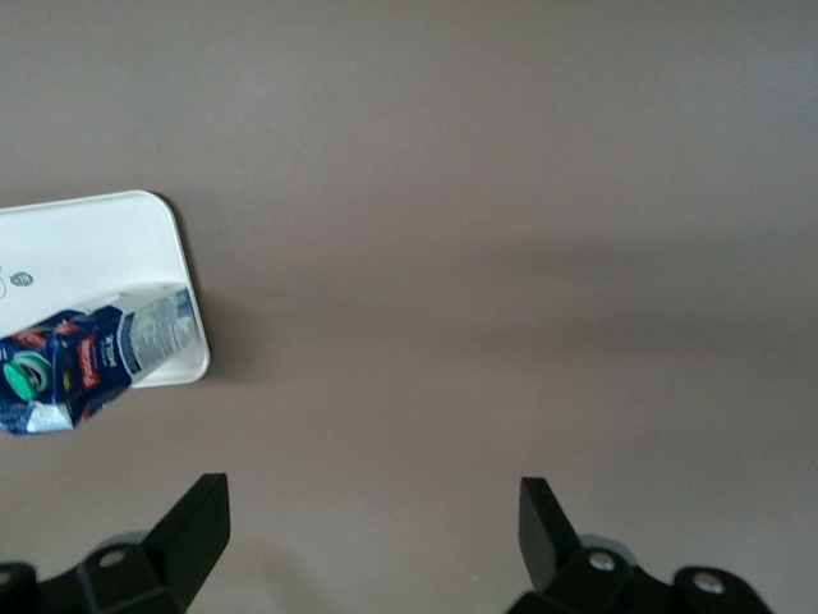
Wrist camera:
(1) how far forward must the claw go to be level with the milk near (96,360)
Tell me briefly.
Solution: 255 millimeters forward.
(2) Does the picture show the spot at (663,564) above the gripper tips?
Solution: No.
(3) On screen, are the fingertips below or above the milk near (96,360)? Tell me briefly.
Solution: The fingertips appear below the milk near (96,360) in the image.
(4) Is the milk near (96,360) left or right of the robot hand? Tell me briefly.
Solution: I'd say left.
